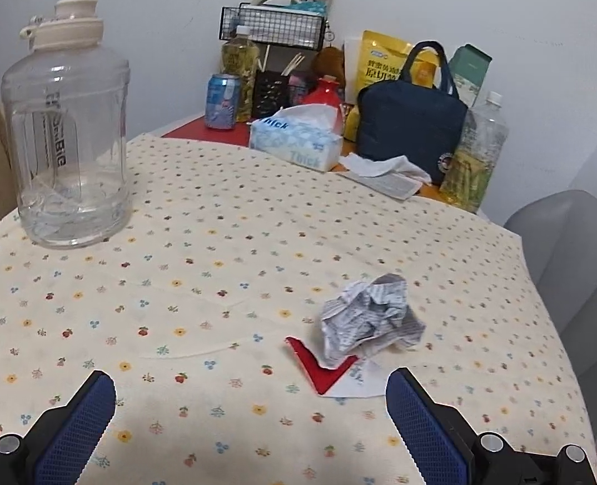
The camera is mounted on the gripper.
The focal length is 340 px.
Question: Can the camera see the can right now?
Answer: yes

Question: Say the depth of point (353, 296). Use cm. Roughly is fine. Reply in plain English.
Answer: The camera depth at point (353, 296) is 22 cm.

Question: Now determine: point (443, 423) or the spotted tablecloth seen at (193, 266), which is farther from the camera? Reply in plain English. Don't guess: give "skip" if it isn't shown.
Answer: Depth comparison of point (443, 423) and the spotted tablecloth seen at (193, 266): the farther is the spotted tablecloth seen at (193, 266).

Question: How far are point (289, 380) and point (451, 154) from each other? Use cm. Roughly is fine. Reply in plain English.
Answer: A string stretched from point (289, 380) to point (451, 154) would measure 58 cm.

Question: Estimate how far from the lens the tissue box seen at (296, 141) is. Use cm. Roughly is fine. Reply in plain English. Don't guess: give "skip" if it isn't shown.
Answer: As far as I can tell, the tissue box seen at (296, 141) is 52 cm from the camera.

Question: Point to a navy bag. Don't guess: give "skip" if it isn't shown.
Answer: (413, 113)

